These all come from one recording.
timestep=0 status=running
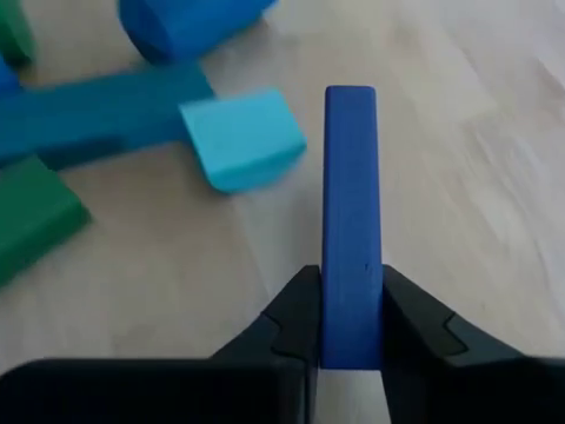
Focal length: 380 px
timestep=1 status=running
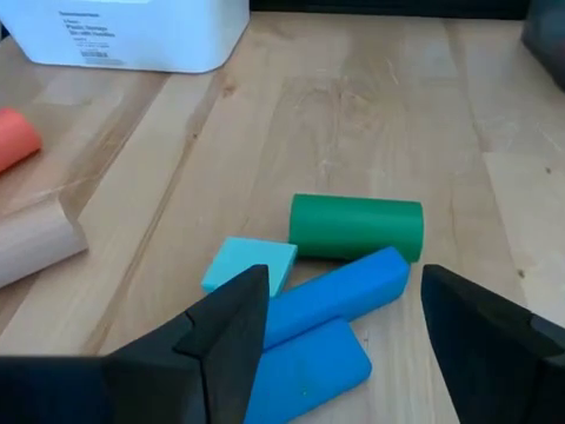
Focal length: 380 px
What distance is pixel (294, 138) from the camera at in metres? Pixel (294, 138) sits about 0.26m away.
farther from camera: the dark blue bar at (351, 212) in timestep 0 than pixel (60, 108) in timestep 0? no
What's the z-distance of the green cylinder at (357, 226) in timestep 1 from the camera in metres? 0.17m or so.
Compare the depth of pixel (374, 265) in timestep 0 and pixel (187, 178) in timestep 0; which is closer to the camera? Pixel (374, 265) in timestep 0 is nearer.
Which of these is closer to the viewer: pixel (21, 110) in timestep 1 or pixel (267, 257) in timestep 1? Looks like pixel (267, 257) in timestep 1.
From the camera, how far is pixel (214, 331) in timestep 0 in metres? Somewhere near 0.12m.
